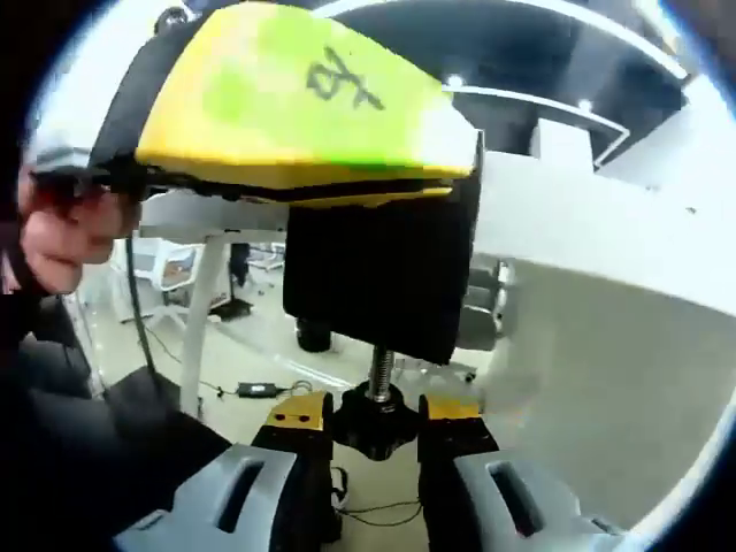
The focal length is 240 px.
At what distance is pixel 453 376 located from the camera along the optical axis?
3.793ft

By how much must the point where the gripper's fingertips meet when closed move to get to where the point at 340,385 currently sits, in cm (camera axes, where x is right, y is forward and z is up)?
(-18.6, 92.4, -45.6)

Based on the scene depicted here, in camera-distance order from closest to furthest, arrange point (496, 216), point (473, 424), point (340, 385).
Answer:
1. point (496, 216)
2. point (473, 424)
3. point (340, 385)

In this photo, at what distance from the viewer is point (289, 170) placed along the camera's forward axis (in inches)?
1.06

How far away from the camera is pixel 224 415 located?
0.662m

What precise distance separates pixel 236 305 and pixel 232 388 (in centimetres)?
105.5

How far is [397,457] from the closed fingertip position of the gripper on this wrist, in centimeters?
77.0

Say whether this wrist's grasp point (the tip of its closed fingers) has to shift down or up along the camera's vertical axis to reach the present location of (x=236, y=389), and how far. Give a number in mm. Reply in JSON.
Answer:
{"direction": "down", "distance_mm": 424}

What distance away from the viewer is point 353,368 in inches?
47.81

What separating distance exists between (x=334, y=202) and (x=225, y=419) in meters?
0.971

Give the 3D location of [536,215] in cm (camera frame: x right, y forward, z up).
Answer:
(3.3, 4.2, 1.3)

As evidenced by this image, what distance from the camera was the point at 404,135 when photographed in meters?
0.029

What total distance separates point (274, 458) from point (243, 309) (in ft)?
6.296

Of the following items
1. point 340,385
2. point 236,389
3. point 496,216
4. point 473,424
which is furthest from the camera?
point 340,385

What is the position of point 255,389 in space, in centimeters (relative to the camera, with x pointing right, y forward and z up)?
(-51.3, 84.8, -47.1)

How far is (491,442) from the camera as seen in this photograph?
5.8cm

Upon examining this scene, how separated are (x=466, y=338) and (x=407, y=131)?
89.6 cm

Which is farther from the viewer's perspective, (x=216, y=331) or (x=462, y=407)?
(x=216, y=331)

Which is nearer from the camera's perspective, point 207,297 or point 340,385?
point 207,297

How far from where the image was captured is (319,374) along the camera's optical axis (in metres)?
1.115

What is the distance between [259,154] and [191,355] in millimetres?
719

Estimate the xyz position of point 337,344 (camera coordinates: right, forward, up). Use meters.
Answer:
(-0.253, 1.455, -0.419)

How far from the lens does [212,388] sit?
77.9cm

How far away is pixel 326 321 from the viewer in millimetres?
62

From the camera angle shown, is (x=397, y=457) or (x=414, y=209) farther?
(x=397, y=457)

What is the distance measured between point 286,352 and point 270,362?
0.151 m

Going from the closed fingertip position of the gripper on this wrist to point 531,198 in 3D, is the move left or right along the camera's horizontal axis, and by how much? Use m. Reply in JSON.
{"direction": "right", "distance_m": 0.021}
